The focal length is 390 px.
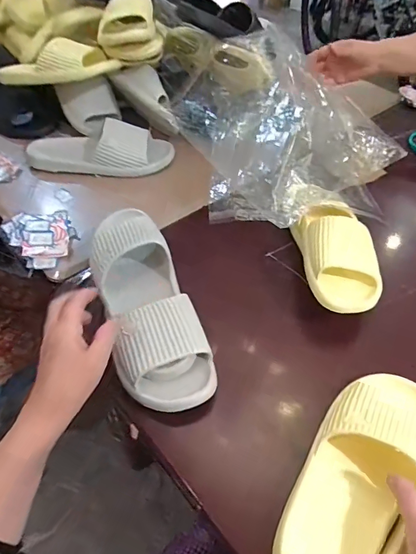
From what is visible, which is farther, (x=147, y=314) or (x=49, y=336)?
(x=147, y=314)

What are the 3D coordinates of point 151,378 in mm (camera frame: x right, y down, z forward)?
(-65, 115, 446)

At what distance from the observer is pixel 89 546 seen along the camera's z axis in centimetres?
98.8

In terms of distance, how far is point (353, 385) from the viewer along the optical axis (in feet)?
1.48

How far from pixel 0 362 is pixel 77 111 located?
0.53 meters

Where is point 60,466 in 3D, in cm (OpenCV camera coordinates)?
(-37.4, 48.2, 99.8)

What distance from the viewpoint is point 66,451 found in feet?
3.29

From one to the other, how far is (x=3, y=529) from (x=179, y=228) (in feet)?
1.55

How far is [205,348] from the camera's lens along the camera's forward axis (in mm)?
468

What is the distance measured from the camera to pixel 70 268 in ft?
1.95

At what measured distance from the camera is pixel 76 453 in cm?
101.8

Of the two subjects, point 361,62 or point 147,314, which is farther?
point 361,62

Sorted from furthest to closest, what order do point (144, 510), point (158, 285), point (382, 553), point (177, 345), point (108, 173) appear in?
point (144, 510)
point (108, 173)
point (158, 285)
point (177, 345)
point (382, 553)

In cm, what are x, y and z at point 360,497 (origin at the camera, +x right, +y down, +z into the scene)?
(15.1, 21.8, 39.0)

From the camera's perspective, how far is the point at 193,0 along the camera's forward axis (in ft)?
2.75

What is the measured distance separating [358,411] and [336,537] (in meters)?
0.12

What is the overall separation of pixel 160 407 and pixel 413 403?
28.3cm

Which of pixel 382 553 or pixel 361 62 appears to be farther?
pixel 361 62

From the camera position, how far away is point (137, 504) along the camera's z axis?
1042 millimetres

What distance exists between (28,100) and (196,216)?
45.4 centimetres

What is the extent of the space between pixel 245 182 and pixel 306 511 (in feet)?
1.44

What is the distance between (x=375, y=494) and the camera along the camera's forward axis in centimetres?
39.0

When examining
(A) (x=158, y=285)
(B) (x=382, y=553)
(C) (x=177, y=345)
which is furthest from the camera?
(A) (x=158, y=285)
